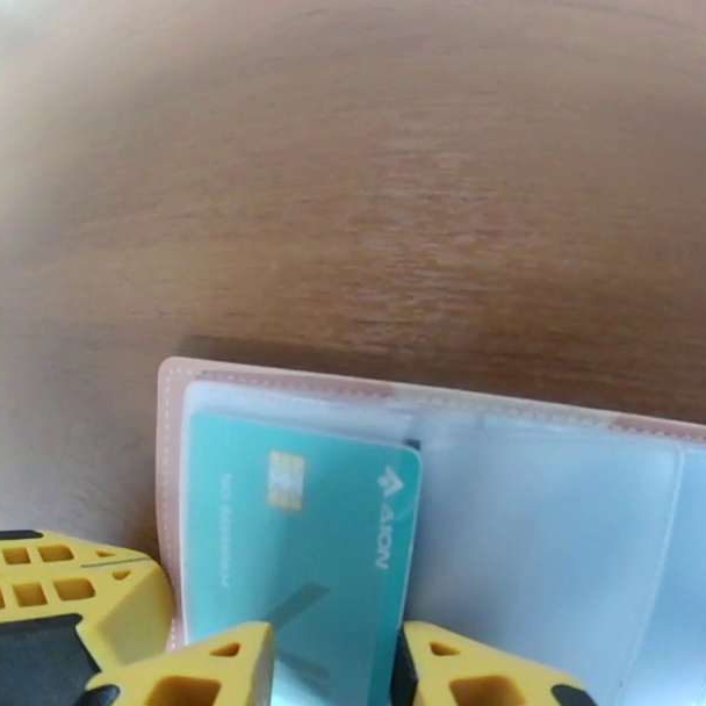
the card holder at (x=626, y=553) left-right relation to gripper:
right
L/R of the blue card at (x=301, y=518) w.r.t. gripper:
left
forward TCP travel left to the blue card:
1.6 centimeters
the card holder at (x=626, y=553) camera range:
8.0 centimeters
